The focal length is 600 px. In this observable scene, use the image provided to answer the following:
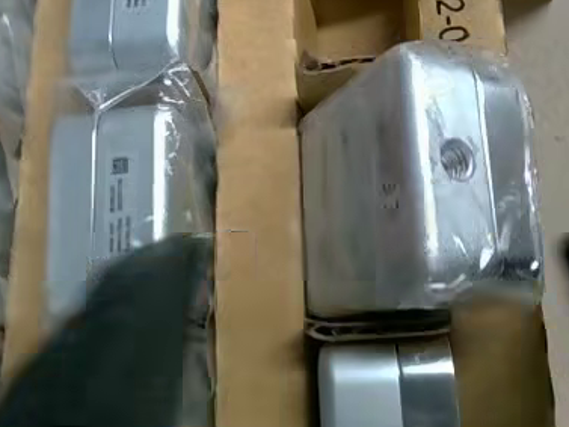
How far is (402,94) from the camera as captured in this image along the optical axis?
8.5cm

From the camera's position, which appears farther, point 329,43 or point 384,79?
point 329,43

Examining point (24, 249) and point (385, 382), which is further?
point (24, 249)

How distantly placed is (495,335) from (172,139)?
6.6 cm

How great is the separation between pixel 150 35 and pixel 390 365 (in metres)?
0.074

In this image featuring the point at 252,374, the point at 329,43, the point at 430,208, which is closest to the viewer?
the point at 430,208

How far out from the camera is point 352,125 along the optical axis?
0.098 metres

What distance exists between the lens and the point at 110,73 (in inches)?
4.45

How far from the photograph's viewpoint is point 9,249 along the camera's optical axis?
0.123m

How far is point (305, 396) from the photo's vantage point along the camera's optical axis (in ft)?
0.333

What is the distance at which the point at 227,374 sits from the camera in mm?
104

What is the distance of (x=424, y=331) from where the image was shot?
0.096 m

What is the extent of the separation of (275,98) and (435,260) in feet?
0.176

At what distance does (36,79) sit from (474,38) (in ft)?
0.292

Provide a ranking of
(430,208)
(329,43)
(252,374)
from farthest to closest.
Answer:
(329,43)
(252,374)
(430,208)

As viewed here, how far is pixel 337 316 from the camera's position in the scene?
0.332 feet

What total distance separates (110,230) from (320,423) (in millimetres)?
48

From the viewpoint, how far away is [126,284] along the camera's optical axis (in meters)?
0.089

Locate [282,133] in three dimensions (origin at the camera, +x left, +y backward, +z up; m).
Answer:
(0.000, -0.116, 0.015)

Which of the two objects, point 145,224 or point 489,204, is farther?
point 145,224

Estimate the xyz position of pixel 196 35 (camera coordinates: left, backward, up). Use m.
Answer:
(0.017, -0.119, 0.035)

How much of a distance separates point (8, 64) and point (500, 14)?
0.103 metres

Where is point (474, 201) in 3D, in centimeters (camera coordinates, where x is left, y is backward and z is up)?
(-2.7, -8.2, 0.2)
